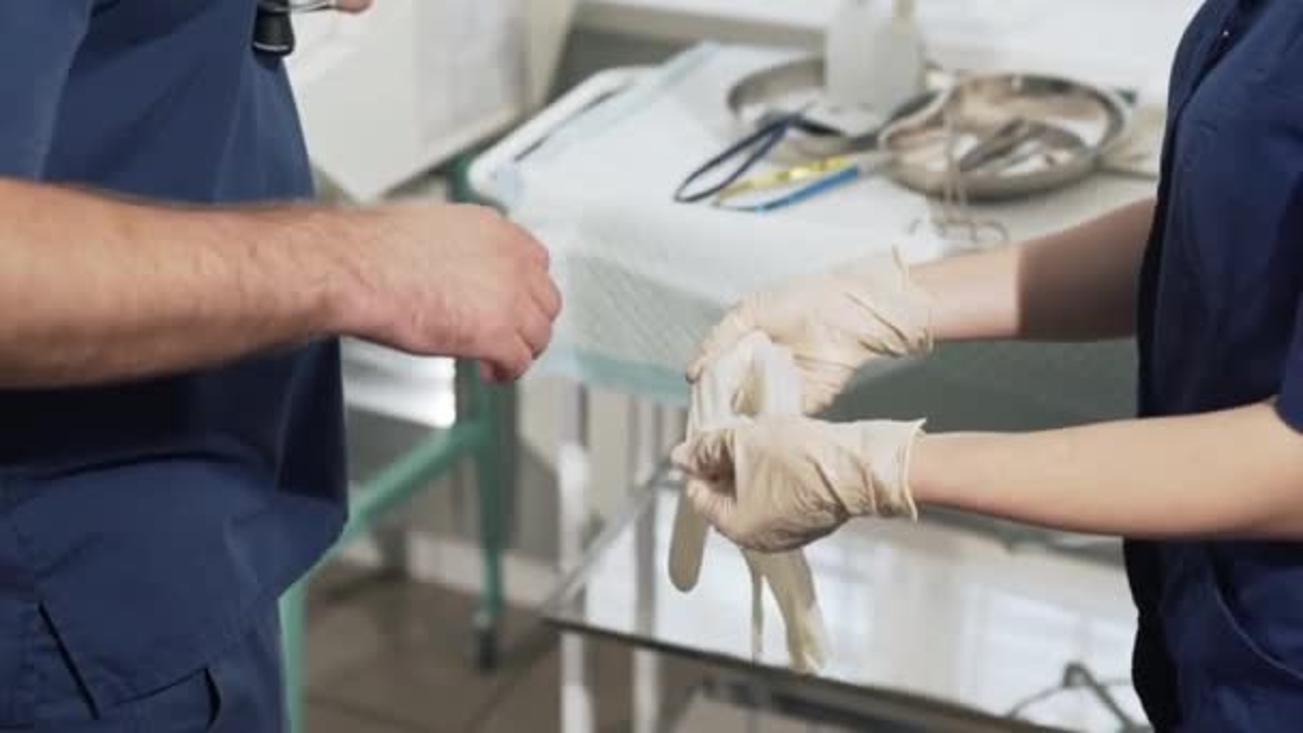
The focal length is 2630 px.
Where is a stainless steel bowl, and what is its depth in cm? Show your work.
Location: (1006, 138)
Edges: (888, 155), (1128, 118)
Span in pixels = sqrt((1128 - 888)^2 + (155 - 118)^2) = 243 px
Real span ≈ 21.8 cm
Distance = focal length * real span / span in pixels = 2630 * 21.8 / 243 = 235.9 cm
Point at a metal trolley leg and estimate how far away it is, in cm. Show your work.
Location: (489, 511)
Edges: (474, 365), (489, 671)
Span in pixels = sqrt((489 - 474)^2 + (671 - 365)^2) = 306 px
Real span ≈ 37.3 cm
Distance = focal length * real span / span in pixels = 2630 * 37.3 / 306 = 320.6 cm
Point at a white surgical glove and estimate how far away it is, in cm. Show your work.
Location: (798, 479)
Edges: (689, 487), (907, 468)
Span in pixels = sqrt((907 - 689)^2 + (487 - 468)^2) = 219 px
Real span ≈ 15.0 cm
Distance = focal length * real span / span in pixels = 2630 * 15.0 / 219 = 180.1 cm
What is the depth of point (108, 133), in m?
1.79
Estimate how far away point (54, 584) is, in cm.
179.8
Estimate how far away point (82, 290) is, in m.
1.60
